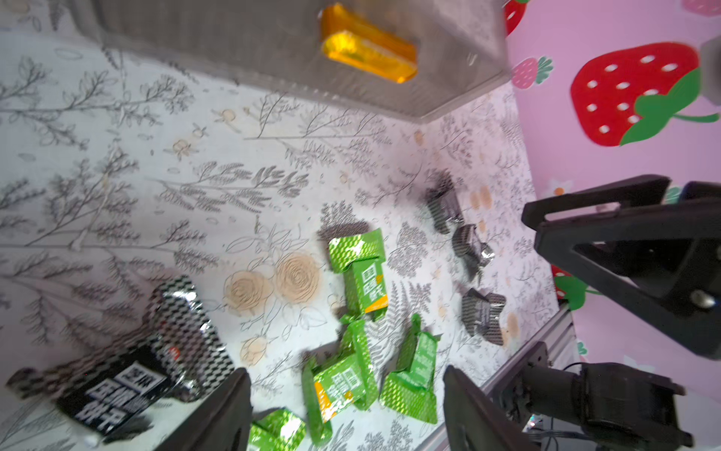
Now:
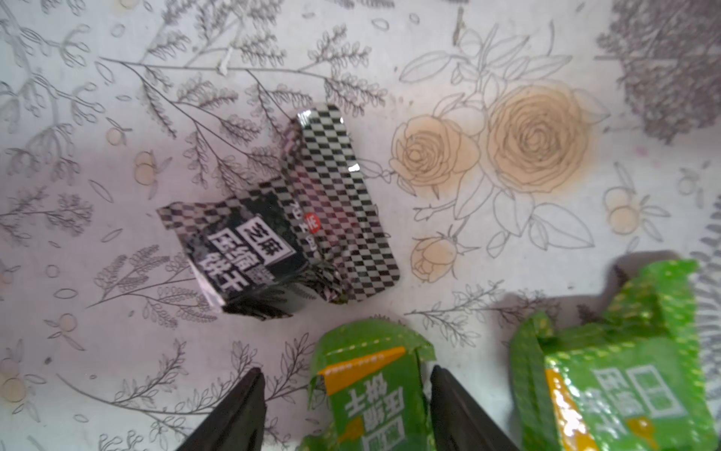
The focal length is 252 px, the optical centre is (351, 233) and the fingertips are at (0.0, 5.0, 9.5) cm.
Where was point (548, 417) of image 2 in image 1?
[318, 406]
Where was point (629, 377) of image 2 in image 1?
[343, 375]
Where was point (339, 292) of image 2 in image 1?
[195, 394]
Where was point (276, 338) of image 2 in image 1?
[139, 450]
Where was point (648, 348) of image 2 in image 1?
[348, 360]
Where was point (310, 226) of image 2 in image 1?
[173, 356]
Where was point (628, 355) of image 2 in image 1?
[342, 366]
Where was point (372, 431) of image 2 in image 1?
out of view
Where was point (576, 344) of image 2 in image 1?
[326, 366]
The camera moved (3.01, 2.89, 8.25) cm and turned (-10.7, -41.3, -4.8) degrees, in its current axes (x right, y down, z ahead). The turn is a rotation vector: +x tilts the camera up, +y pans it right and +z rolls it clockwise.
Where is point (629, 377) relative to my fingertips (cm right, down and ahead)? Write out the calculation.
In image 1: (343, 375)
Lens distortion: small
Corrected for the turn = (343, 375) rotated by (10.7, 41.3, 4.8) degrees = (535, 351)
Parallax in x = 535 - 629 = -94 px
Pixels from centre = 535 - 351 = 184 px
Depth = (focal length * move right - pixels from centre * move ahead) / parallax = (252 * 3.01 - 184 * 8.25) / (-94) = (758.52 - 1518) / (-94) = -759.48 / (-94) = 8.1 cm
Right of the camera: about 9.0 cm
Down from the camera: about 4.3 cm
Offset = (right, down, depth) - fingertips = (9.0, 4.3, 8.1) - (0.0, 5.0, 9.5) = (9.0, -0.7, -1.4) cm
Is that point where the fingertips would close? no
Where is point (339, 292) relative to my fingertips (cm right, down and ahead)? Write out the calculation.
In image 1: (195, 394)
Lens distortion: small
Corrected for the turn = (195, 394) rotated by (10.7, 41.3, 4.8) degrees = (389, 312)
Parallax in x = 389 - 339 = 50 px
Pixels from centre = 389 - 351 = 38 px
Depth = (focal length * move right - pixels from centre * move ahead) / parallax = (252 * 3.01 - 38 * 8.25) / 50 = (758.52 - 313.5) / 50 = 445.02 / 50 = 8.9 cm
Right of the camera: about -0.4 cm
Down from the camera: about 1.9 cm
Offset = (right, down, depth) - fingertips = (-0.4, 1.9, 8.9) - (0.0, 5.0, 9.5) = (-0.4, -3.1, -0.6) cm
Is that point where the fingertips would close? no
